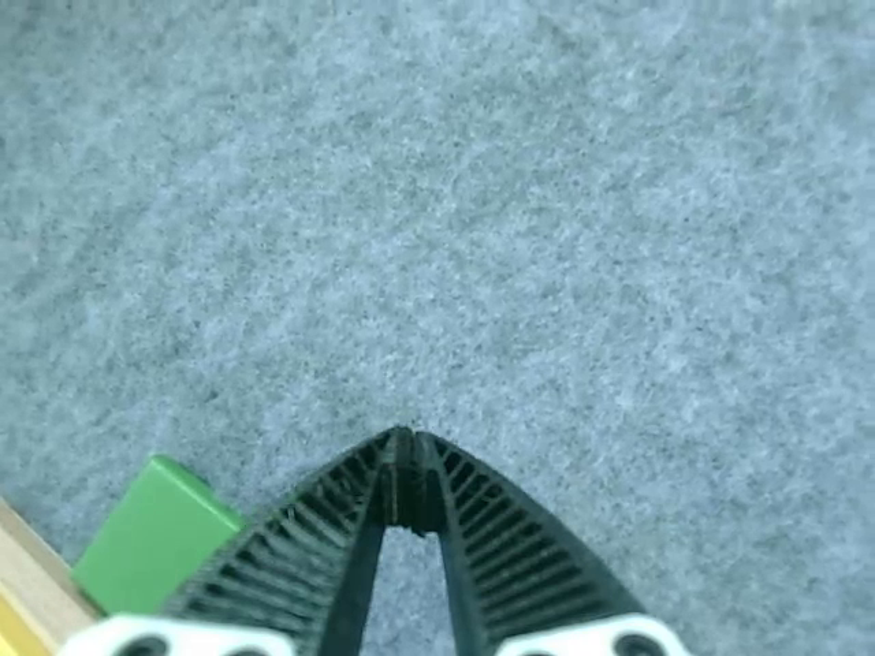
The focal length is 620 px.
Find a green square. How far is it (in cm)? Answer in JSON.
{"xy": [153, 533], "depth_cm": 14.9}
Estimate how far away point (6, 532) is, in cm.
16.0
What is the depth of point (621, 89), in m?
0.164
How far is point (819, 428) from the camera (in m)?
0.135
